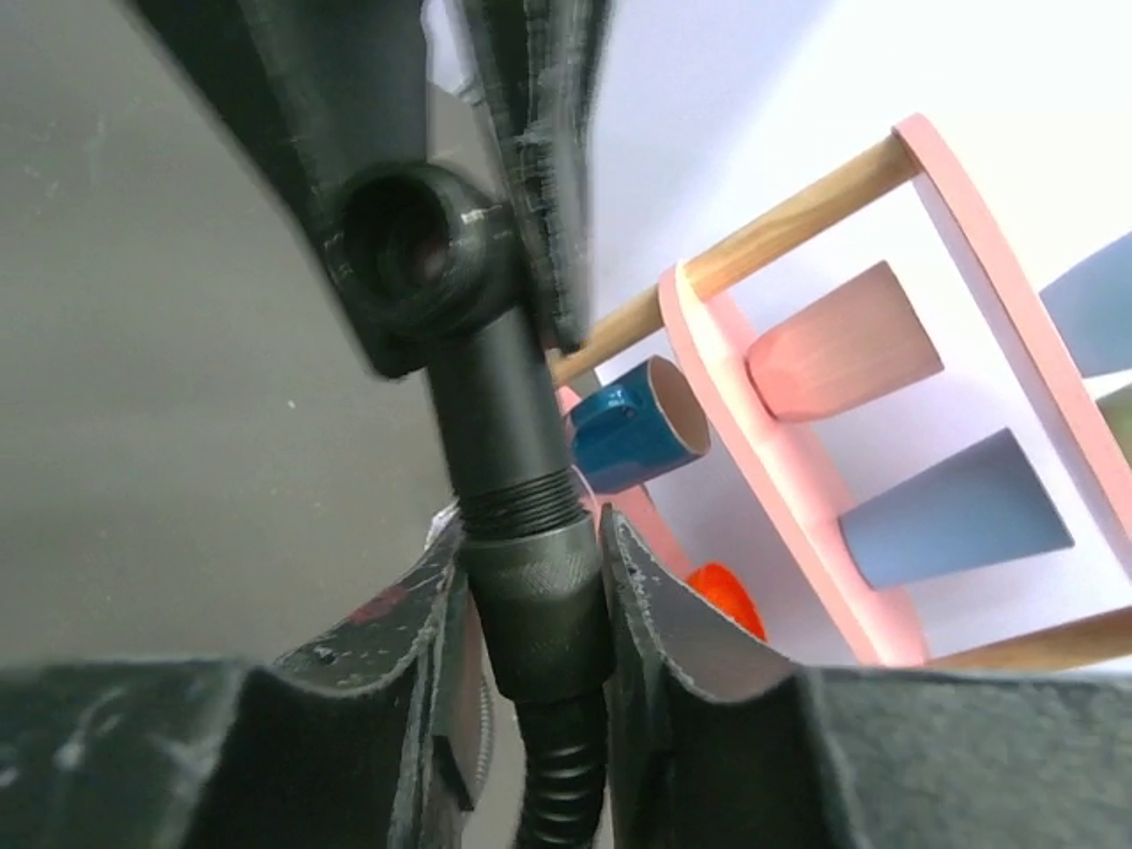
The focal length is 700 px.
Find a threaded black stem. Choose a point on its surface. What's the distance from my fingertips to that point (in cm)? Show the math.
Where the fingertips would meet: pixel (548, 524), depth ≈ 14.9 cm
Threaded black stem: pixel (563, 733), depth ≈ 10.7 cm
Ahead = object depth - fingertip depth = 10.7 - 14.9 = -4.2 cm
Right of the fingertips ≈ 0.3 cm
Down from the fingertips ≈ 2.7 cm
Straight-line distance = sqrt(ahead^2 + right^2 + down^2) = sqrt((-4.2)^2 + 0.3^2 + 2.7^2) = 5.0 cm
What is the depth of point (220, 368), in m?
0.377
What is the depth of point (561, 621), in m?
0.105
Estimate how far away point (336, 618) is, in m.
0.366
